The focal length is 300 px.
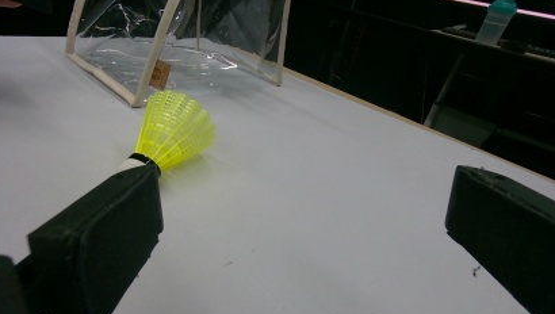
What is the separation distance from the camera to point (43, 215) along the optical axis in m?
0.184

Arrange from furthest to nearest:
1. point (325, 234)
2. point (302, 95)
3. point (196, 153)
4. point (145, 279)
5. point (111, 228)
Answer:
point (302, 95) → point (196, 153) → point (325, 234) → point (145, 279) → point (111, 228)

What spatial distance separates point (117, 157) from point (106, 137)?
0.037m

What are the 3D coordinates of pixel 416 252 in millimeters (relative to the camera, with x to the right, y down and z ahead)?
(103, 71, 218)

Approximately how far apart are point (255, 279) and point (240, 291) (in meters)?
0.012

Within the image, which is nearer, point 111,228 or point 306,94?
point 111,228

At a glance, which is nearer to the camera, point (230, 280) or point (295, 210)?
point (230, 280)

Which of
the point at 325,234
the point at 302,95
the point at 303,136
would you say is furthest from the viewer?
the point at 302,95

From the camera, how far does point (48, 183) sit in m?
0.208

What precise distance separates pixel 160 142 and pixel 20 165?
0.105 meters

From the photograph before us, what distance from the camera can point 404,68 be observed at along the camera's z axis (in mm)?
1673

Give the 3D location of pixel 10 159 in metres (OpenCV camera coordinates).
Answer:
(-0.203, 0.002, 0.222)

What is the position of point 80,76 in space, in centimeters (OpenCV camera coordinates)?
(-25.4, -10.4, 37.7)

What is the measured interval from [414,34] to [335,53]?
91.5 centimetres

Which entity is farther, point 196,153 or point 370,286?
point 196,153

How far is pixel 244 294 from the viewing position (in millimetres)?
165

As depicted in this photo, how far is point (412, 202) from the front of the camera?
10.77 inches

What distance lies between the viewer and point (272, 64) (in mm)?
494

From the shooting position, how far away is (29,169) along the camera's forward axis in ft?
0.707

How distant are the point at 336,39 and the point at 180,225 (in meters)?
1.877

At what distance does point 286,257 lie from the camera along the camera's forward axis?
0.630ft

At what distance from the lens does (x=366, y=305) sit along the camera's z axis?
0.567ft

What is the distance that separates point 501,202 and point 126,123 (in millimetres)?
311
